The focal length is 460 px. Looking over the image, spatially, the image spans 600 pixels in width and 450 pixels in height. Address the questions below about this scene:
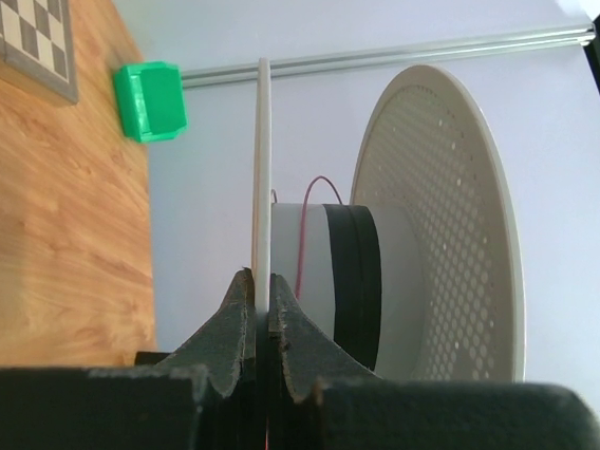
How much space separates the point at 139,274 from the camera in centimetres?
72.8

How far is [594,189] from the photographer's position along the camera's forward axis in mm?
925

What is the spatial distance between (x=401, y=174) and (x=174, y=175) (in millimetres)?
750

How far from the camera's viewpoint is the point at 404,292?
0.675ft

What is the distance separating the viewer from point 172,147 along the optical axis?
931mm

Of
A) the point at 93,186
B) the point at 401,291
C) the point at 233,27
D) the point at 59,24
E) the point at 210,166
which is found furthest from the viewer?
the point at 210,166

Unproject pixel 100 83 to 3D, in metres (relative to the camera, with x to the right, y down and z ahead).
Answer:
(-0.289, -0.205, 0.643)

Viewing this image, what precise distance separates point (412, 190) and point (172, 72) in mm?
705

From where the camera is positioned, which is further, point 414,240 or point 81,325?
point 81,325

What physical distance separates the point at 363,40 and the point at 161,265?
0.616m

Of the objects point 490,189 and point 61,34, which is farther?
point 61,34

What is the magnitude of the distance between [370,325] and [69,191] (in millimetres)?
432

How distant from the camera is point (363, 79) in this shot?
3.246 ft

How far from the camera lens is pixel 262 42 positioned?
0.912 metres

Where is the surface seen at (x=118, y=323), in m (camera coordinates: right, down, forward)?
(-0.250, 0.136, 0.611)

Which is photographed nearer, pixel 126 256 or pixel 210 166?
pixel 126 256

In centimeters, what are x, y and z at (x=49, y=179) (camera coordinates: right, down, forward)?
(-26.5, -4.9, 46.3)

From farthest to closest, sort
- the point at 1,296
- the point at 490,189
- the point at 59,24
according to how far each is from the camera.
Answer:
the point at 59,24, the point at 1,296, the point at 490,189

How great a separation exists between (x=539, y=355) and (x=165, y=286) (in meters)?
0.701

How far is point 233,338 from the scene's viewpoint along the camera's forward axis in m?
0.089

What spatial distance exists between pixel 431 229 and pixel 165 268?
73.2cm

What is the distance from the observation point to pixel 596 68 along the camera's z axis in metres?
2.517

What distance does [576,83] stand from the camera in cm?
97.2
